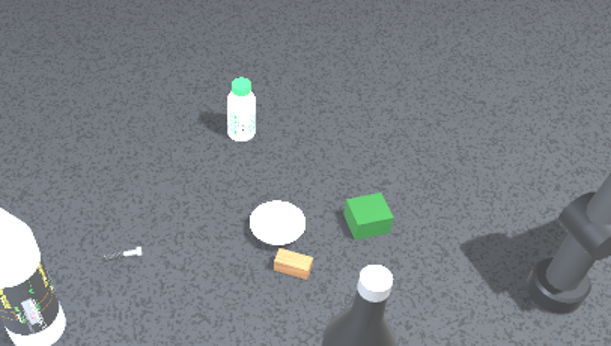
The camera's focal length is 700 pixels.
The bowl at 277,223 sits 105.1 centimeters from the camera.
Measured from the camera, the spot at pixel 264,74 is 129.3 centimeters away.
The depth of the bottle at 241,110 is 112.2 centimeters.
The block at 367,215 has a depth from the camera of 103.1 centimeters.
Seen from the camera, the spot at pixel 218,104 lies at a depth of 123.0 centimeters.
